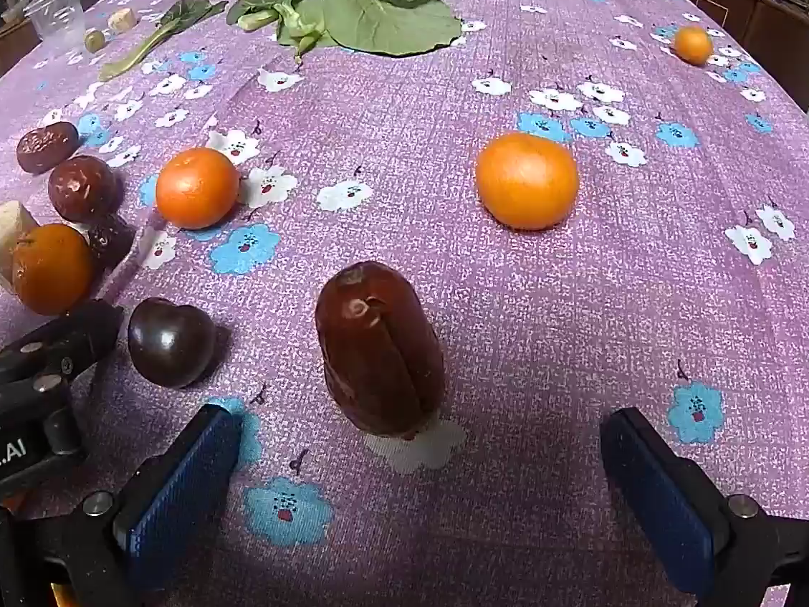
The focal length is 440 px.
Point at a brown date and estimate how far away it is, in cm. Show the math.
Location: (378, 346)
Endpoints: (323, 361), (437, 340)
Apparent span = sqrt((437 - 323)**2 + (361 - 340)**2) = 116 px
Physical span ~ 2.4 cm
Distance from the camera = focal length * physical span / apparent span = 440 * 2.4 / 116 = 9.1 cm
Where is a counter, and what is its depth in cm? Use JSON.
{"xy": [640, 290], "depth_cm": 13.9}
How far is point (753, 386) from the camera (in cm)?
11.6
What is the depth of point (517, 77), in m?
0.22
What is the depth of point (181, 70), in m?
0.24
